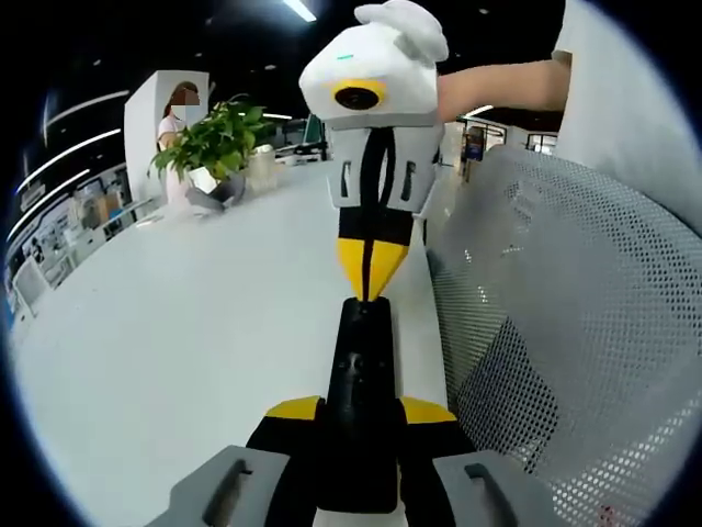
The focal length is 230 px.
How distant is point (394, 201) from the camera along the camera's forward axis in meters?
0.146

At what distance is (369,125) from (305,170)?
995mm

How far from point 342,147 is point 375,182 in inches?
1.42

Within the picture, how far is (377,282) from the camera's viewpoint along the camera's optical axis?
16.5cm

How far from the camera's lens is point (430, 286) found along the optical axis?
22.0 cm

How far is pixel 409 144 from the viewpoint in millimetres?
130

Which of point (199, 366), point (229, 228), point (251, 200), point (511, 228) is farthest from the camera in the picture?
point (251, 200)

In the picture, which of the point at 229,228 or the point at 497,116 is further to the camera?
the point at 497,116

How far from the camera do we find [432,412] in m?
0.084

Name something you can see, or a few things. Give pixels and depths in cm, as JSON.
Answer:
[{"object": "long black remote control", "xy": [360, 379], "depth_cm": 11.7}, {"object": "white table", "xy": [188, 329], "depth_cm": 16.8}, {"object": "potted plant", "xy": [219, 143], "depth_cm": 44.0}]

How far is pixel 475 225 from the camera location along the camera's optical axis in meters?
0.209

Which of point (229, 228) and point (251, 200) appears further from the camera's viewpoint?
point (251, 200)

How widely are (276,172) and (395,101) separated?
0.641 metres

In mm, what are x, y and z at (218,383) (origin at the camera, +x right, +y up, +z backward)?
(-102, -71, -129)

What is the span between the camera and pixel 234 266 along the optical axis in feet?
0.849

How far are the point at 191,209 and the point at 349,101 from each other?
737 millimetres

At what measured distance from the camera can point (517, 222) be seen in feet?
0.519

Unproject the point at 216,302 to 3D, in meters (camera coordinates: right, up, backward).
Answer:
(-0.149, -0.019, -0.202)
